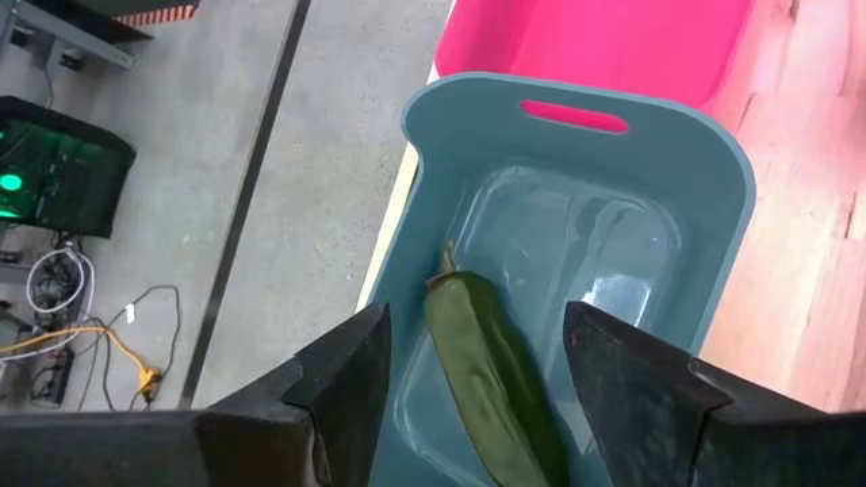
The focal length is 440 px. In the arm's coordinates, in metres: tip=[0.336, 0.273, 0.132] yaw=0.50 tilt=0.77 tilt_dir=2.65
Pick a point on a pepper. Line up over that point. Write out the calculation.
Pepper: pixel (491, 372)
Where the gripper would land: (581, 347)
Error right in the image ≈ -0.037 m
Error up in the image ≈ -0.012 m
Image right, in the arm's axes = (cos(yaw), sin(yaw)) = (cos(0.50), sin(0.50)) = (0.878, 0.479)
Image up, in the arm's axes = (-sin(yaw), cos(yaw)) = (-0.479, 0.878)
Move = error right × image right + error up × image up = -0.037 × (0.878, 0.479) + (-0.012) × (-0.479, 0.878) = (-0.027, -0.028) m
New position = tip + move = (0.336, 0.273) + (-0.027, -0.028) = (0.309, 0.245) m
Distance to move = √((-0.027)² + (-0.028)²) = 0.039 m
Already lined up (within 0.02 m)? 0.039 ≥ 0.02, so no
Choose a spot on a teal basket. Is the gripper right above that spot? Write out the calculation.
Teal basket: pixel (593, 215)
Where the gripper would land: (581, 347)
Error right in the image ≈ 0.014 m
Error up in the image ≈ 0.067 m
Image right, in the arm's axes = (cos(yaw), sin(yaw)) = (cos(0.50), sin(0.50)) = (0.878, 0.479)
Image up, in the arm's axes = (-sin(yaw), cos(yaw)) = (-0.479, 0.878)
Move = error right × image right + error up × image up = 0.014 × (0.878, 0.479) + 0.067 × (-0.479, 0.878) = (-0.020, 0.066) m
New position = tip + move = (0.336, 0.273) + (-0.020, 0.066) = (0.316, 0.339) m
Distance to move = √((-0.020)² + 0.066²) = 0.069 m
Lined up (within 0.02 m)? 0.069 ≥ 0.02, so no
